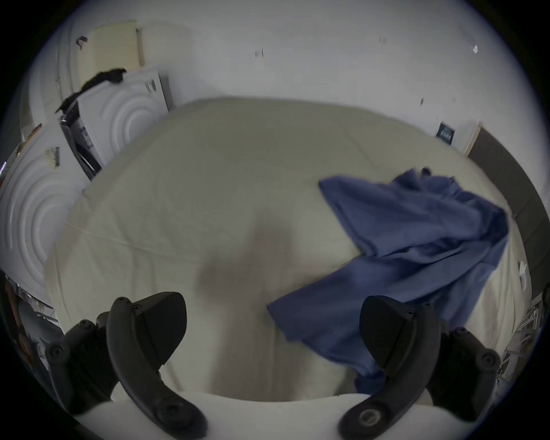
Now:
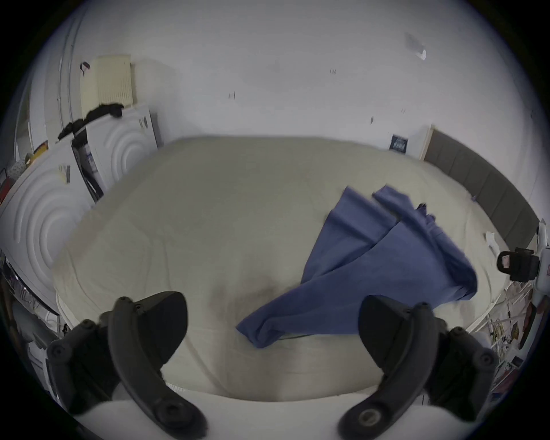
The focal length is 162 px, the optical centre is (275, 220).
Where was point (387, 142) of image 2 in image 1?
[435, 128]
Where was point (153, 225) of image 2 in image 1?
[138, 229]
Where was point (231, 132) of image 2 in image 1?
[257, 94]
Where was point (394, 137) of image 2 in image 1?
[442, 125]
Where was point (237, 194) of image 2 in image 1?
[276, 178]
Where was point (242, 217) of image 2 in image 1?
[290, 229]
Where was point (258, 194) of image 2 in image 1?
[312, 181]
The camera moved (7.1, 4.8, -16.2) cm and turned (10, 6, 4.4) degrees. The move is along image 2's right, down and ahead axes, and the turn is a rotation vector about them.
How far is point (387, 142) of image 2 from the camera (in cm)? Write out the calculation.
Same point in image 1: (435, 128)
Lens distortion: too large to triangulate
Depth by eye ≈ 97.7 cm
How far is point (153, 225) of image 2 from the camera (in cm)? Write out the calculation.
Same point in image 1: (138, 229)
Lens distortion: too large to triangulate
Depth by eye ≈ 32.1 cm
